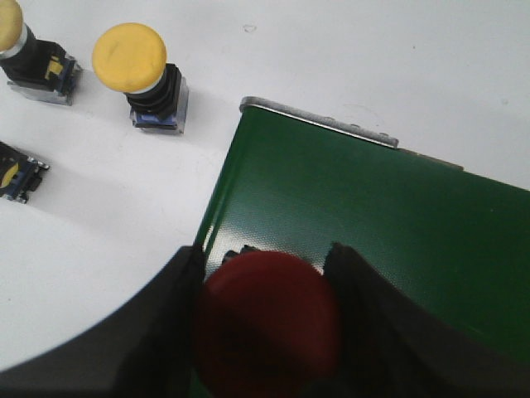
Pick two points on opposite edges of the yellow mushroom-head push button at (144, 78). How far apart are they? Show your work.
Real size ≈ 7.8 cm
Edge pixels: (108, 29), (183, 129)
Size in pixels = √((183 − 108)² + (129 − 29)²) = 125 px
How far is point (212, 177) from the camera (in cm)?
26.8
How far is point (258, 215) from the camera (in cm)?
19.2
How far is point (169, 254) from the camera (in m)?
0.26
